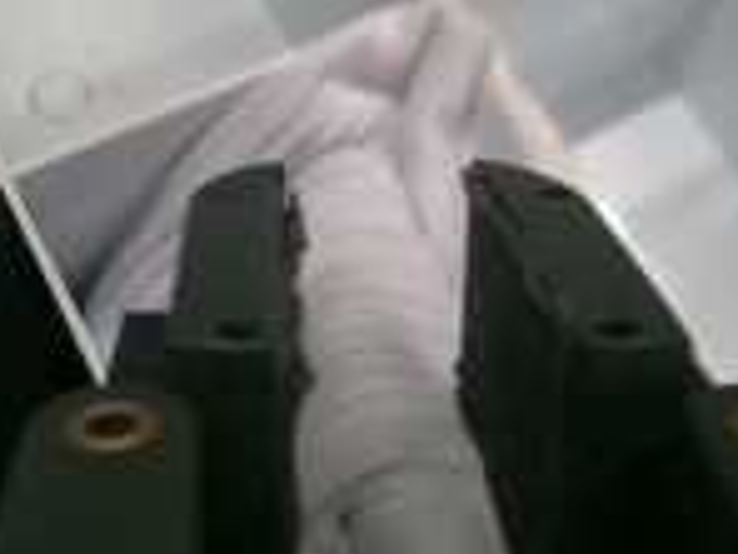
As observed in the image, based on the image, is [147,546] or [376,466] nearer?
[147,546]

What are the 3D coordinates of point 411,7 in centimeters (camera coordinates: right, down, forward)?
(0.5, -3.4, 13.5)

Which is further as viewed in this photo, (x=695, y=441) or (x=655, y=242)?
(x=655, y=242)

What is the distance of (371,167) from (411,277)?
27 millimetres

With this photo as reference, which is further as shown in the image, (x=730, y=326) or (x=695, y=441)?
(x=730, y=326)

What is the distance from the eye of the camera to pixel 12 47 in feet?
0.621

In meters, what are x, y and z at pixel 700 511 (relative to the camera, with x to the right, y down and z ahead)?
(0.019, 0.014, 0.068)

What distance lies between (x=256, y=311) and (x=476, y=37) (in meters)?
0.064

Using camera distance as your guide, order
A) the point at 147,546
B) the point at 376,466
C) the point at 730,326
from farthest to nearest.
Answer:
1. the point at 730,326
2. the point at 376,466
3. the point at 147,546

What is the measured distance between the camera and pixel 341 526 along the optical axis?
9.5 centimetres

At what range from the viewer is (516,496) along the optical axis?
8.4cm

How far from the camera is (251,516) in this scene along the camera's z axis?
77 mm

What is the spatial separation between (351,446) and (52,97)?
0.116 m

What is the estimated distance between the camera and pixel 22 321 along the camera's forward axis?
11.4 centimetres

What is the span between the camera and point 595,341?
7.2 cm

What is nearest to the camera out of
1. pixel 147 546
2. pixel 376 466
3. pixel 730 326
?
pixel 147 546

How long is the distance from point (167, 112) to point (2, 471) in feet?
0.154

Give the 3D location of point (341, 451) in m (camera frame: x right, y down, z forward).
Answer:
(-0.003, 0.015, 0.095)

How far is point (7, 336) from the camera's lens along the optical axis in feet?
0.364

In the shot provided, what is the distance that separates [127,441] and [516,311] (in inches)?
1.24

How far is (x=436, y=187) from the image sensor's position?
125 mm

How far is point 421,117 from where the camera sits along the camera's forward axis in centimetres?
13.2
